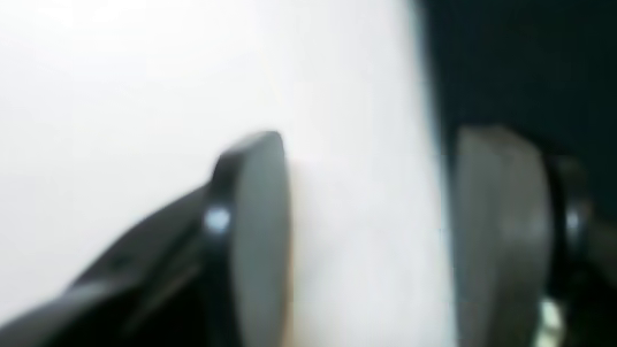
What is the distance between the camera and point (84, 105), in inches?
Roughly 4.9 inches from the viewpoint.
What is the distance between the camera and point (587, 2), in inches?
Roughly 5.1 inches from the viewpoint.
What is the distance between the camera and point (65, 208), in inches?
Roughly 4.8 inches from the viewpoint.
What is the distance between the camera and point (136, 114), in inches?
Roughly 4.9 inches from the viewpoint.
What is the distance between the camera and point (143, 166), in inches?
Roughly 4.9 inches from the viewpoint.
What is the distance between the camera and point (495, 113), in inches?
Roughly 5.1 inches from the viewpoint.
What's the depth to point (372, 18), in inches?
About 5.0 inches from the camera.
